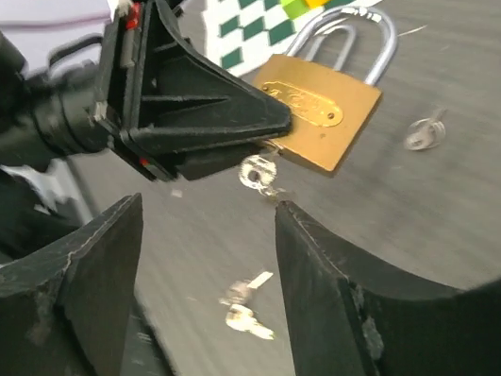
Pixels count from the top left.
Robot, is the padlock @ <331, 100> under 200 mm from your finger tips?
yes
